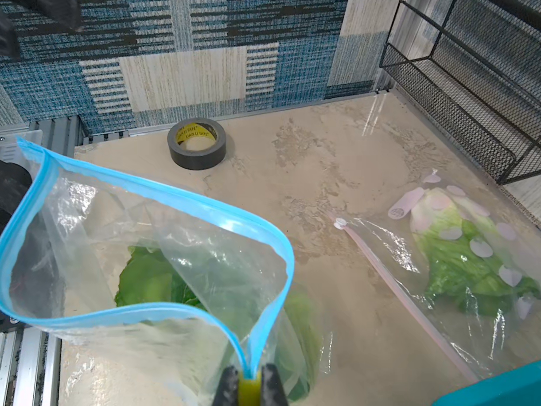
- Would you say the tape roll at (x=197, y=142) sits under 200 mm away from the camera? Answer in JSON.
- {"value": false}
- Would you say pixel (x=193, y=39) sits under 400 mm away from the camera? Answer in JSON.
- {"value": false}
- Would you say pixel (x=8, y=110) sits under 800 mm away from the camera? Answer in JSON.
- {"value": true}
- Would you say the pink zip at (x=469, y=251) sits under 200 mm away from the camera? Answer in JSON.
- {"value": false}
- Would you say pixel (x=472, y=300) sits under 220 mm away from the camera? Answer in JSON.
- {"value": false}
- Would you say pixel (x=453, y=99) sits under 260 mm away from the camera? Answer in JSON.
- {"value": false}
